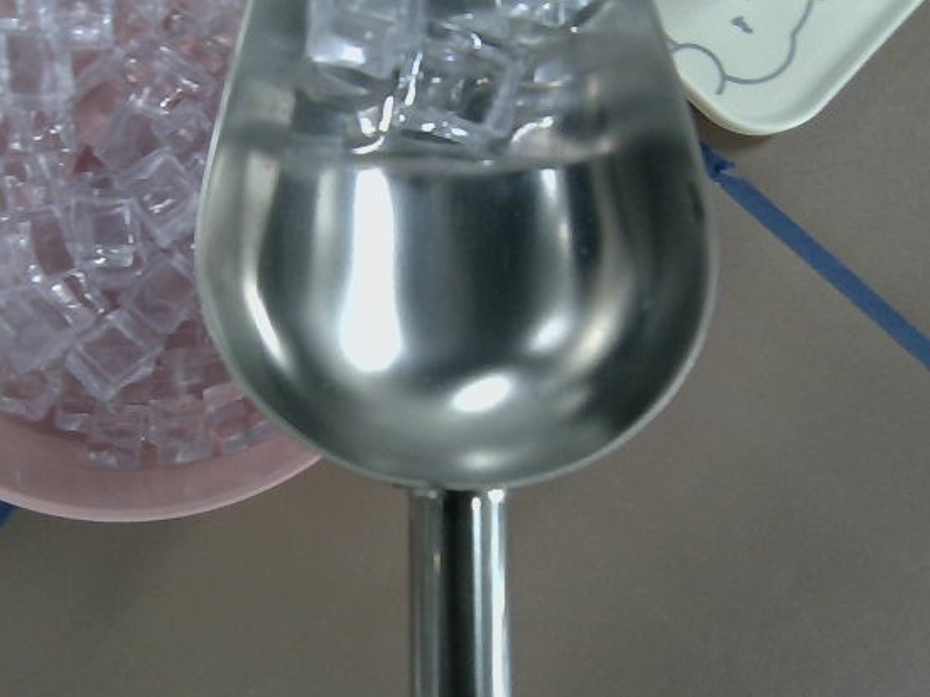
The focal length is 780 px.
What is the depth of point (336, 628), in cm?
32.4
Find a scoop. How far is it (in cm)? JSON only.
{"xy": [463, 323], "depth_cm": 13.3}
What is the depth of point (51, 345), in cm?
26.4
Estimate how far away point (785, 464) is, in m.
0.331
